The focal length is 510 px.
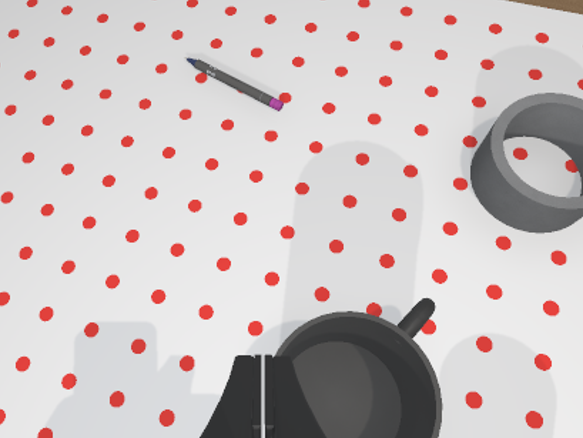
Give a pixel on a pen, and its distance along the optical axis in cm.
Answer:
[237,84], 45.0 cm

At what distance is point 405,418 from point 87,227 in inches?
11.16

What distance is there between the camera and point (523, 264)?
1.299ft

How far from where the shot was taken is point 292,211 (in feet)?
1.359

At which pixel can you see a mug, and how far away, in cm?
(371, 391), 35.9 cm

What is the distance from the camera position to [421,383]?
0.960 feet

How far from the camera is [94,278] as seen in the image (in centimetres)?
39.5

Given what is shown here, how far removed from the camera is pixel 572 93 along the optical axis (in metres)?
0.450

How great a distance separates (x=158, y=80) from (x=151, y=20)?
2.81 inches

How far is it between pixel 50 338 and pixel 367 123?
1.021ft

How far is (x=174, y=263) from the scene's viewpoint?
15.72 inches

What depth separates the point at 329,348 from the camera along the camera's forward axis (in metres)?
0.370

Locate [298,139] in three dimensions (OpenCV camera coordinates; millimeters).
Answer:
(5, -68, 439)

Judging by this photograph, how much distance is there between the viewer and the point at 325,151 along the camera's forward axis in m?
0.434

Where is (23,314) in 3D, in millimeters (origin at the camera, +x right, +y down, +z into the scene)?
(-212, 75, 385)
